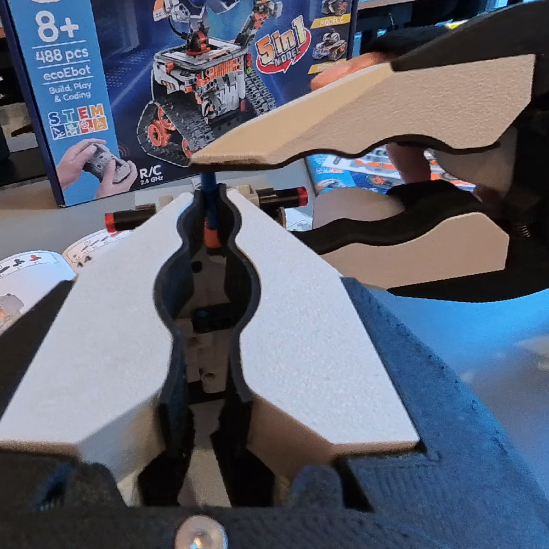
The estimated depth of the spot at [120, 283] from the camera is 9.1 centimeters.
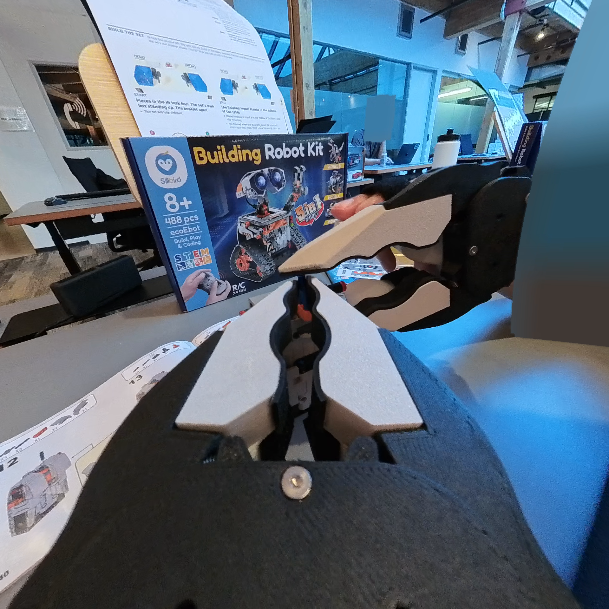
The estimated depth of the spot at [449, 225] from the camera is 15.5 centimeters.
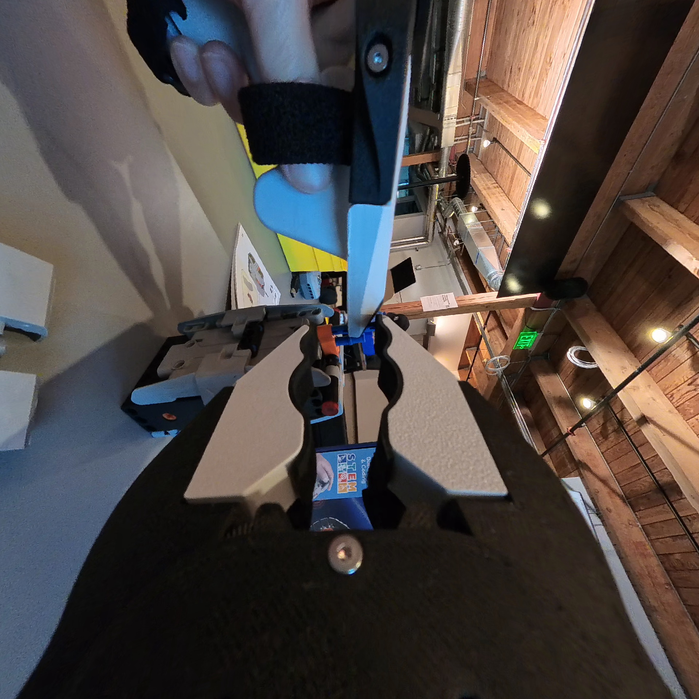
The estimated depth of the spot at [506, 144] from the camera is 472.4 centimeters.
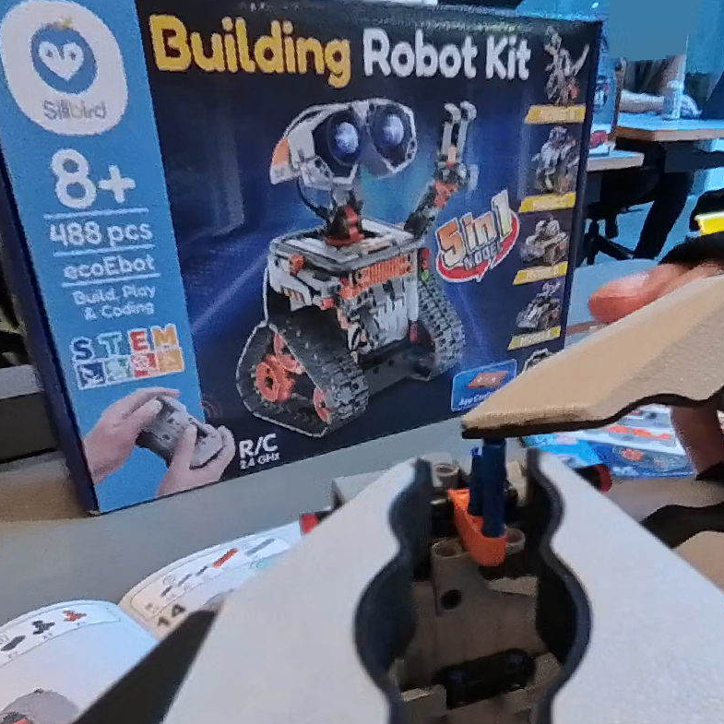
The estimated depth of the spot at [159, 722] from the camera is 7.7 centimeters.
